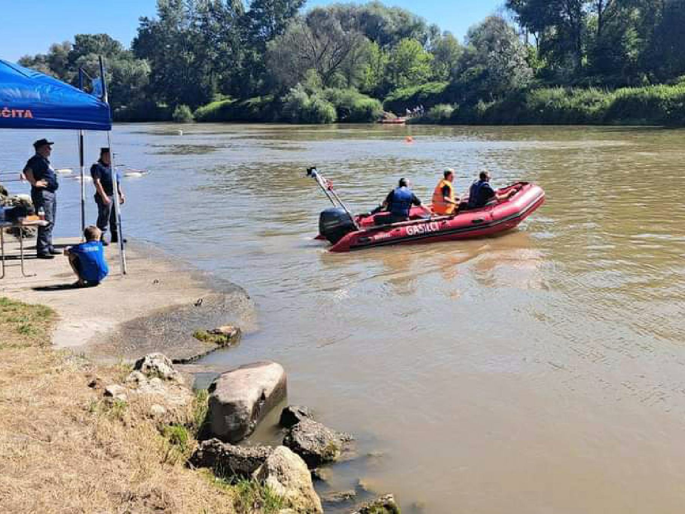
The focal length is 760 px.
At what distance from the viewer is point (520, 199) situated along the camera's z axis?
41.4ft

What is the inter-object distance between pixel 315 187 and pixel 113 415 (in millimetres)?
15101

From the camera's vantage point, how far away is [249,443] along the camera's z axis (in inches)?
196

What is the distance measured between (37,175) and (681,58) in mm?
47229

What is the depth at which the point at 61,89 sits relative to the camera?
8.21m

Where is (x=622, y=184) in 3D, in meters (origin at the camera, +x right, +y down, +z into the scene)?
(6.82, -1.78, 18.59)

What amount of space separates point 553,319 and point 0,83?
20.6 ft

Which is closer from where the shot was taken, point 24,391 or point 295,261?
point 24,391

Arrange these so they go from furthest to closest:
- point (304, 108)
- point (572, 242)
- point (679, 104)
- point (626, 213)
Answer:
point (304, 108) > point (679, 104) > point (626, 213) > point (572, 242)

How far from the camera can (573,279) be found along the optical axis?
9.50 metres

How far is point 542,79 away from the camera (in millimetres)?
59984

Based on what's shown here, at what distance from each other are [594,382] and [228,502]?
132 inches

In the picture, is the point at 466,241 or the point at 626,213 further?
the point at 626,213

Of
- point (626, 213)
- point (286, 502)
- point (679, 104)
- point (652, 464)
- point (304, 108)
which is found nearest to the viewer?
point (286, 502)

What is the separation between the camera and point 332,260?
35.5 ft

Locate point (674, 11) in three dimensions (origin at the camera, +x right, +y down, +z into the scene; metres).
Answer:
(20.32, -15.03, 46.73)

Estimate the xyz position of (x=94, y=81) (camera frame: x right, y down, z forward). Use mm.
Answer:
(-2867, -2034, 8746)

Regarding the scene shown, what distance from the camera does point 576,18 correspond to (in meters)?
63.7

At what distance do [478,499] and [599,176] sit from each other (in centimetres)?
1733

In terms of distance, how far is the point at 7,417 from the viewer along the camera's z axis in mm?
4359

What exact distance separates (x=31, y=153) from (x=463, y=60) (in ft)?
150

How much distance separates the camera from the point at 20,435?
4.14 m
